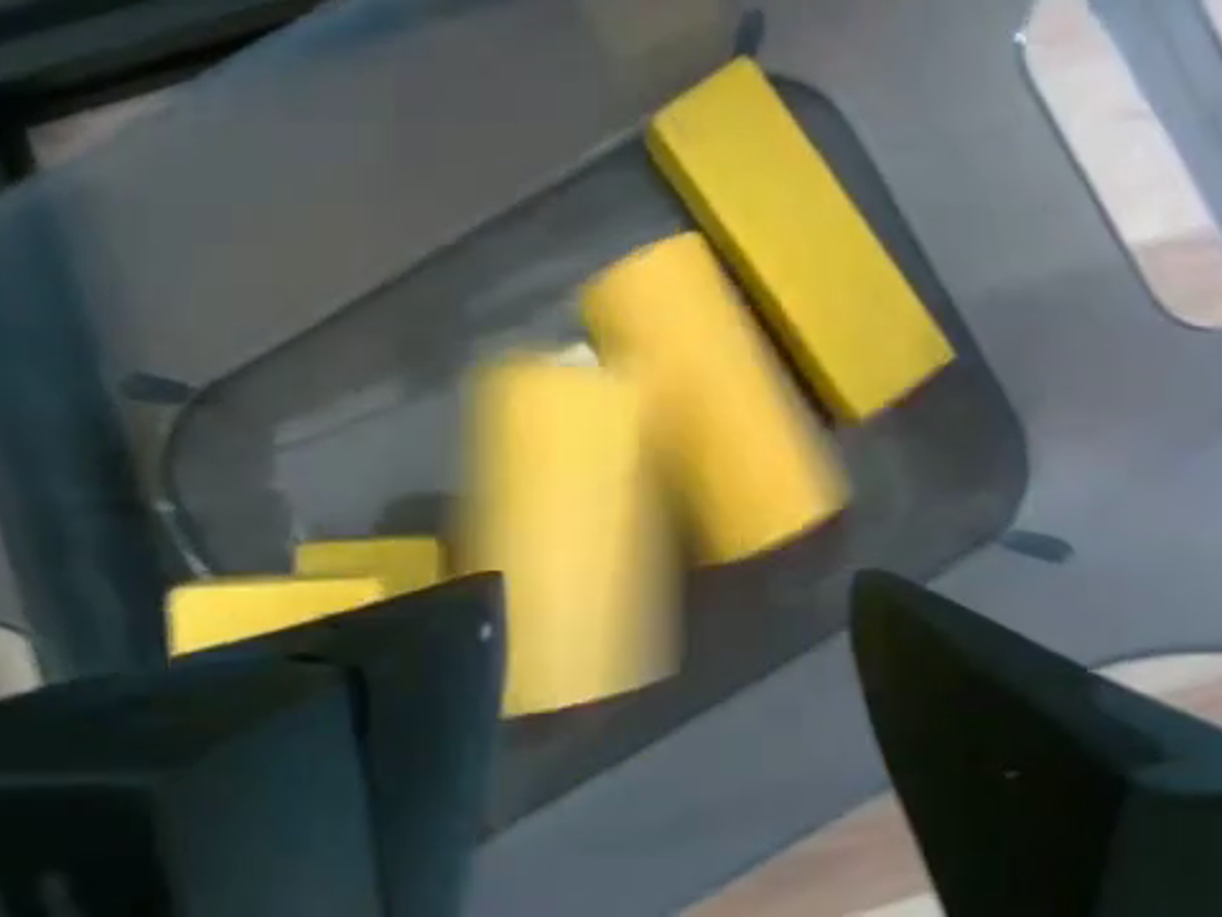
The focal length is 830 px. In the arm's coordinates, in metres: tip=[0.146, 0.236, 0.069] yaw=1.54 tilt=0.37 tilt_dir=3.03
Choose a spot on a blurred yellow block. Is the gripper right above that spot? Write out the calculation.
Blurred yellow block: pixel (561, 520)
Where the gripper would land: (655, 577)
Offset right in the picture ≈ -0.017 m
Offset up in the picture ≈ 0.010 m
Picture right, in the arm's axes = (cos(yaw), sin(yaw)) = (cos(1.54), sin(1.54)) = (0.031, 1.000)
Picture up, in the arm's axes = (-sin(yaw), cos(yaw)) = (-1.000, 0.031)
Move = offset right × picture right + offset up × picture up = -0.017 × (0.031, 1.000) + 0.010 × (-1.000, 0.031) = (-0.011, -0.017) m
New position = tip + move = (0.146, 0.236) + (-0.011, -0.017) = (0.135, 0.219) m
Distance to move = √((-0.011)² + (-0.017)²) = 0.02025 m
Lined up (within 0.02 m)? 0.02025 ≥ 0.02, so no
